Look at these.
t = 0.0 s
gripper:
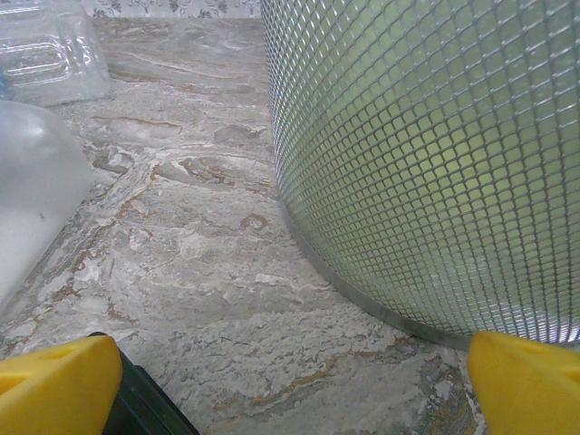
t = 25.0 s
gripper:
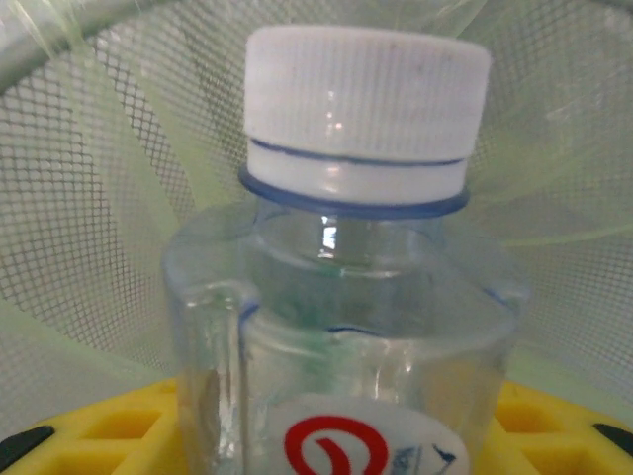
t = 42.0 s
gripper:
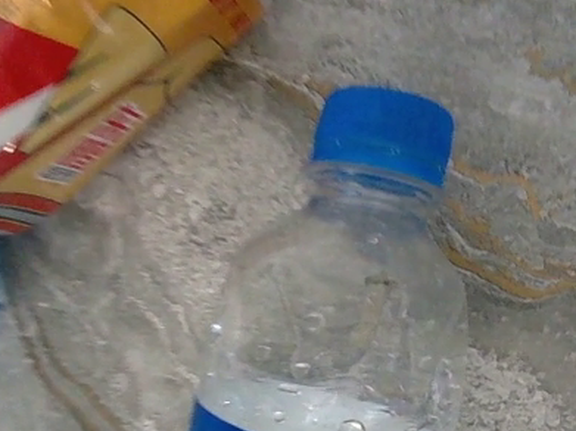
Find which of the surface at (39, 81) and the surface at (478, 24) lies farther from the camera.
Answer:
the surface at (478, 24)
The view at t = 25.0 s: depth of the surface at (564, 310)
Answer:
7 in
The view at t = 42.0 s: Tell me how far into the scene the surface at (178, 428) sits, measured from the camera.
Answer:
6 in
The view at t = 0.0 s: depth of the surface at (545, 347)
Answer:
3 in
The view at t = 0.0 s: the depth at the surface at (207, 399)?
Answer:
6 in
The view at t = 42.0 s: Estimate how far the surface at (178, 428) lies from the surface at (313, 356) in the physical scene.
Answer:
3 in
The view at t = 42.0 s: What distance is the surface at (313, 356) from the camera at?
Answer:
4 in
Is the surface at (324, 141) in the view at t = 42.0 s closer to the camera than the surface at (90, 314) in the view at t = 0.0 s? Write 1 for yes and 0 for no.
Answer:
1
